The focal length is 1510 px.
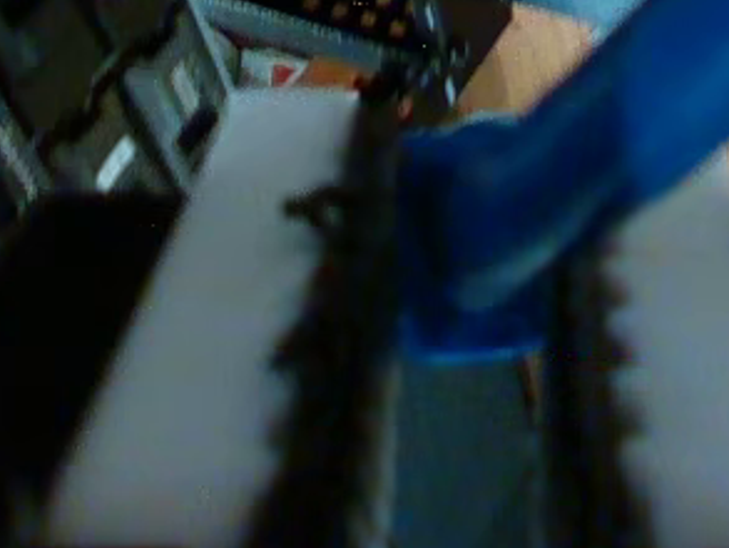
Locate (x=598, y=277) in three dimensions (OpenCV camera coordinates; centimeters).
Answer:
(1.3, 0.0, 8.4)

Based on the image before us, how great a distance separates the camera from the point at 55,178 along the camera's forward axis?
0.339m

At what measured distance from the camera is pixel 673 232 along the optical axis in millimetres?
88

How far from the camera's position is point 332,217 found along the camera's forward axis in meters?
0.090

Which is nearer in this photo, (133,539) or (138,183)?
(133,539)

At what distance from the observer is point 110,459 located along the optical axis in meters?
0.072

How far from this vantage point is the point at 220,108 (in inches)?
14.96

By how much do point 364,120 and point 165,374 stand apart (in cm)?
3.1

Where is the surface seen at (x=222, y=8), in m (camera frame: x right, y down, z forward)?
(-0.052, -0.097, 0.559)

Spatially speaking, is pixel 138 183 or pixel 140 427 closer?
pixel 140 427

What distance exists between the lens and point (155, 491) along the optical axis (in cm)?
6.9

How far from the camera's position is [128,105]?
35.1 centimetres

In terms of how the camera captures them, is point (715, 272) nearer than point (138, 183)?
Yes

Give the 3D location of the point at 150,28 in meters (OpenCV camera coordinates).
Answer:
(-0.049, -0.056, 0.349)

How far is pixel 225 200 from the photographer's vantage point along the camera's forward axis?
93 millimetres

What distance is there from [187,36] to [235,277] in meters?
0.283

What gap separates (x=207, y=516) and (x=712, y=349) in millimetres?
27

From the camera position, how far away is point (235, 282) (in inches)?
3.34

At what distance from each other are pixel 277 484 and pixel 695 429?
20mm
